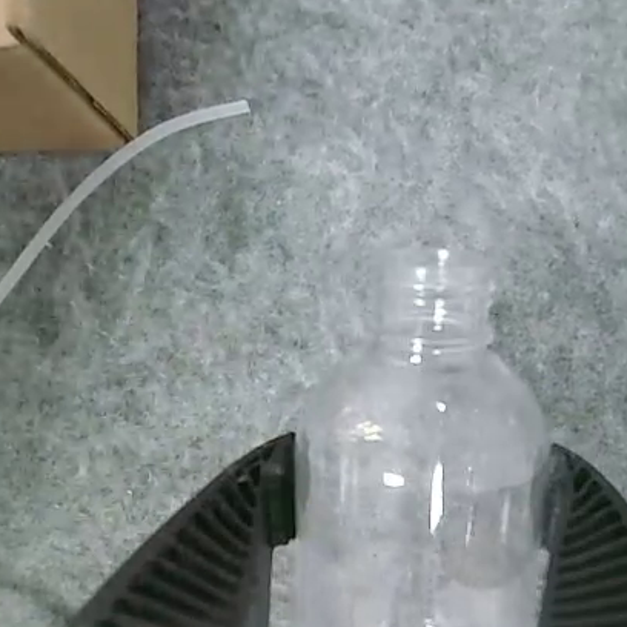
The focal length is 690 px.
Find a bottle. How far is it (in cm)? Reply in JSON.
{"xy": [421, 443], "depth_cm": 12.6}
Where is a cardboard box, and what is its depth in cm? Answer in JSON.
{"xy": [8, 65], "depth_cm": 13.2}
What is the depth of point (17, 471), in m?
0.17
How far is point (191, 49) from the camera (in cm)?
18.0
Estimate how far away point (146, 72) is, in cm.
18.0
